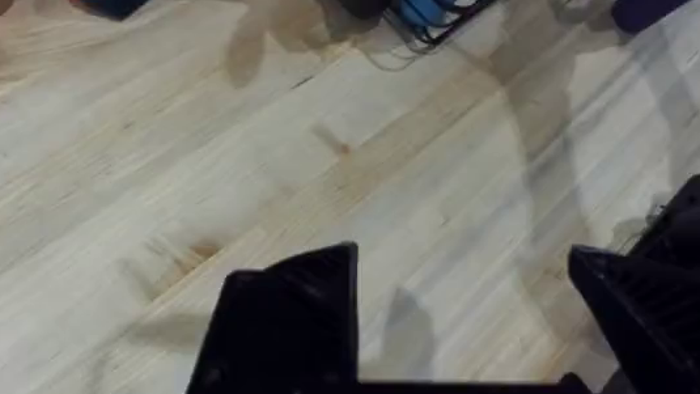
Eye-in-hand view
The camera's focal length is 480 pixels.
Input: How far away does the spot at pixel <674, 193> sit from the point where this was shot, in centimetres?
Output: Roughly 59.3 cm from the viewpoint.
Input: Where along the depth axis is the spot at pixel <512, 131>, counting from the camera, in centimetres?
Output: The spot at pixel <512, 131> sits about 55.9 cm away.
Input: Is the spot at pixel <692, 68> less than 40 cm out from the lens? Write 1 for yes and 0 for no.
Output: 0
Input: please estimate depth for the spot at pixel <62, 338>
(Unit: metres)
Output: It's roughly 0.388 m from the lens.
